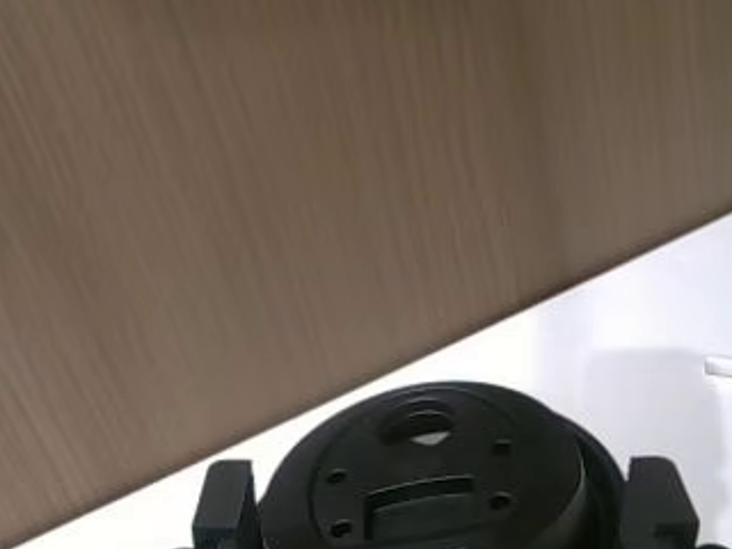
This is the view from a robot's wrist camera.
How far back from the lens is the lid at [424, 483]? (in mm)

The depth of the lid at [424, 483] is 169 millimeters.

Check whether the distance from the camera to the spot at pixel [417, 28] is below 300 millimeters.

No.

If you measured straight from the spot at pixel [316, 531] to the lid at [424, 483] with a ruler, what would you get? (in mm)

The distance of the spot at pixel [316, 531] from the lid at [424, 483] is about 22 millimeters.

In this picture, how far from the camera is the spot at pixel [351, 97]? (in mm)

The camera sees the spot at pixel [351, 97] at a depth of 373 millimeters.

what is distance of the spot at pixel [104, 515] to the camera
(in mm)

In camera coordinates, the spot at pixel [104, 515] has a depth of 390 millimeters.

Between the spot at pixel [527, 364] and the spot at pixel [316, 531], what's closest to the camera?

Between the spot at pixel [527, 364] and the spot at pixel [316, 531], the one closer to the camera is the spot at pixel [316, 531].

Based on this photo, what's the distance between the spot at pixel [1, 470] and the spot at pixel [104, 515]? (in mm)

The distance of the spot at pixel [1, 470] from the spot at pixel [104, 515] is about 47 millimeters.

